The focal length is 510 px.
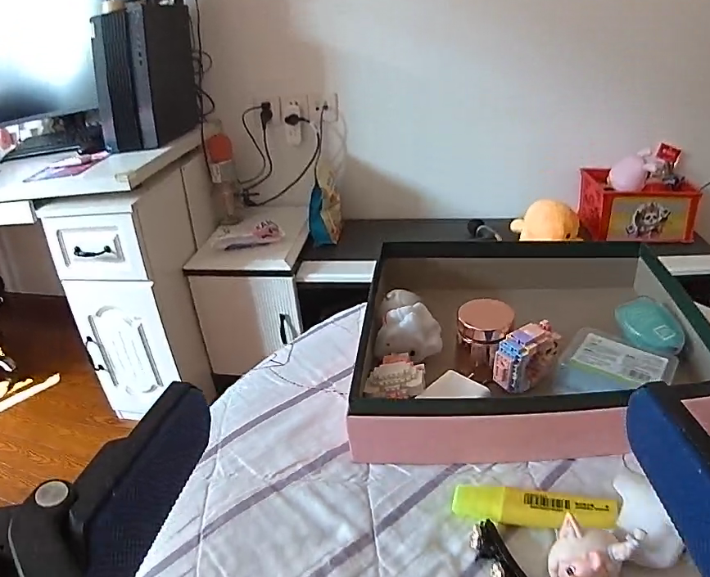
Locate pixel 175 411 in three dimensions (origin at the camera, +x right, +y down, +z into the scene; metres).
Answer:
(-0.038, 0.026, 0.099)

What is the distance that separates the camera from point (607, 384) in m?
0.33

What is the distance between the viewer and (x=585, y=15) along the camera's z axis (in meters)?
1.19

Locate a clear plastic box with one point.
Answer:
(615, 365)

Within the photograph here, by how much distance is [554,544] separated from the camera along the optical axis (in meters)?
0.24

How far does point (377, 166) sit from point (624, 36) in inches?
33.66

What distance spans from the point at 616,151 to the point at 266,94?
1084 mm

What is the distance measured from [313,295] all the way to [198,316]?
336 millimetres

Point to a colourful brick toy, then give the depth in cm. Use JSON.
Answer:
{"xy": [525, 353], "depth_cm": 35.2}

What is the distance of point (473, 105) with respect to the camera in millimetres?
1356

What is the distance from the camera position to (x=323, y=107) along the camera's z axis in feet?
4.63

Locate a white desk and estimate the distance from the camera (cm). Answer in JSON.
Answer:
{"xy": [99, 226], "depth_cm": 105.2}

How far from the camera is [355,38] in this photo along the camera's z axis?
130.5cm

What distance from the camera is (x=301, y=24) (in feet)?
4.27

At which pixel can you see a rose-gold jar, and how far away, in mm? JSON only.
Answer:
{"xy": [486, 324], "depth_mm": 374}

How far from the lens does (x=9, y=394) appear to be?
146.7 centimetres

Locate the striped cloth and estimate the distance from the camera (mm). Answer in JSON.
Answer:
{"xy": [304, 561], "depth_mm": 266}

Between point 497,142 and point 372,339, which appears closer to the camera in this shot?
point 372,339

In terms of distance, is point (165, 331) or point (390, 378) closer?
point (390, 378)

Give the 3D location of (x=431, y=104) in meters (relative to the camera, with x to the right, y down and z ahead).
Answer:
(0.213, -0.528, 1.371)

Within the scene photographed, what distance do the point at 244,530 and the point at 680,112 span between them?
5.305 feet

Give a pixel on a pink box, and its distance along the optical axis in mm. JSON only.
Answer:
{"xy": [492, 435], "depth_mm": 311}

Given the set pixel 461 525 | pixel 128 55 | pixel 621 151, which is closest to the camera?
pixel 461 525
